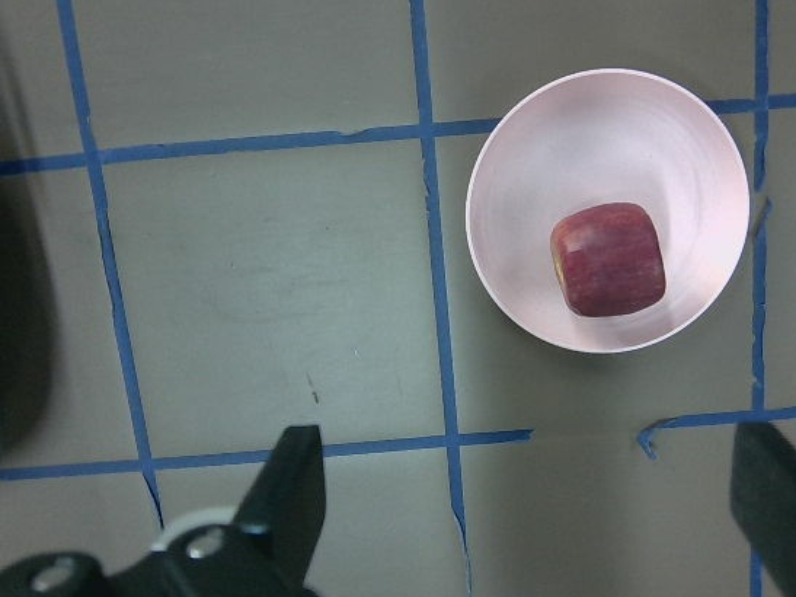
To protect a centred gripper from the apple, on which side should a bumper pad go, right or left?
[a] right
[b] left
[a] right

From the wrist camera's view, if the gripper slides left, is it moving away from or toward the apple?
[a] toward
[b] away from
[b] away from

